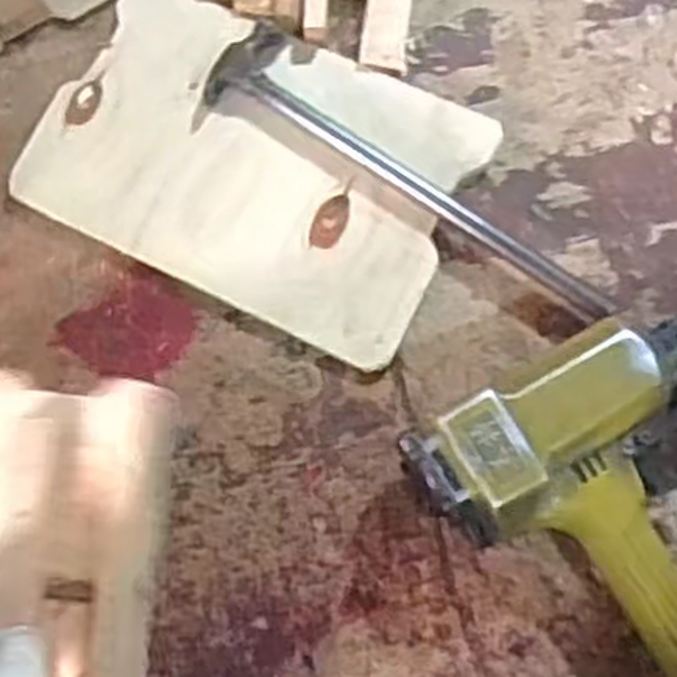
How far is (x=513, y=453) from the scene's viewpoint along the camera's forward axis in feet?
1.837

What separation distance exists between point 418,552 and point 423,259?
179 millimetres

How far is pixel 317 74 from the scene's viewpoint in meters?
0.667

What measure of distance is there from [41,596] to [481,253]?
337 mm

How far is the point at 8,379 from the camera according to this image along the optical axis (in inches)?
23.35

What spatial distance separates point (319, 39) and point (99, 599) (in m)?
0.380

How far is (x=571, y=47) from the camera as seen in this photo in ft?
2.229

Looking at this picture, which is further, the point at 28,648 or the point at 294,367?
the point at 294,367

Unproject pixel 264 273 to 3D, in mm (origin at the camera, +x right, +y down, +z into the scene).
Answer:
(-48, -42, 652)

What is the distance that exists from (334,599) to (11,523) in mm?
193

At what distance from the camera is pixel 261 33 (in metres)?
0.665

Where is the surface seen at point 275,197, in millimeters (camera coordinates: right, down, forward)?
(-41, -92, 660)

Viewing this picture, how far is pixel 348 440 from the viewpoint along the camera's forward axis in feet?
2.073

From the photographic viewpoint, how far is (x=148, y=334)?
65.1cm

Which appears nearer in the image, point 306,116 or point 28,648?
point 28,648

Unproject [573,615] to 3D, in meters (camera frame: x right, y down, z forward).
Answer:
(0.134, 0.158, 0.607)

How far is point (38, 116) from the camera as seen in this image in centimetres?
67.6

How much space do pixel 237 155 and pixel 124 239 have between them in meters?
0.093

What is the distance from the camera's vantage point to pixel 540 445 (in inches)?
22.14

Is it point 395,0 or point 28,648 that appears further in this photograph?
point 395,0

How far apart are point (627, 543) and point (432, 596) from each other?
11.6cm
